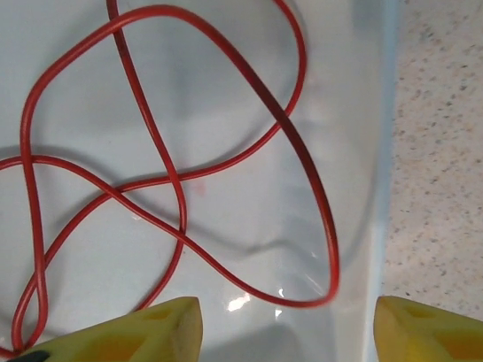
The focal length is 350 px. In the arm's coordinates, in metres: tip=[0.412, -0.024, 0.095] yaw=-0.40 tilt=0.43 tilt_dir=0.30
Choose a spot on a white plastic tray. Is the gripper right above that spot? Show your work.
White plastic tray: pixel (253, 212)
Where the gripper would land: (233, 230)
Error right in the image ≈ 0.009 m
Error up in the image ≈ 0.008 m
Image right, in the arm's axes = (cos(yaw), sin(yaw)) = (cos(-0.40), sin(-0.40)) = (0.921, -0.389)
Image up, in the arm's axes = (-sin(yaw), cos(yaw)) = (0.389, 0.921)
Move = error right × image right + error up × image up = 0.009 × (0.921, -0.389) + 0.008 × (0.389, 0.921) = (0.011, 0.004) m
Target = tip + move = (0.412, -0.024) + (0.011, 0.004) = (0.423, -0.020) m
Distance to move = √(0.011² + 0.004²) = 0.012 m
Lined up (within 0.02 m)? 0.012 < 0.02, so yes
